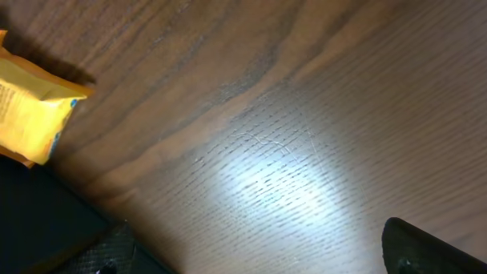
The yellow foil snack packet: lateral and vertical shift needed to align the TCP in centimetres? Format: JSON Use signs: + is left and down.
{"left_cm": 12.0, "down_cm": -3.5}
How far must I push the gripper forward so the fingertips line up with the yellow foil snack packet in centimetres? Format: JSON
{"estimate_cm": 7.0}
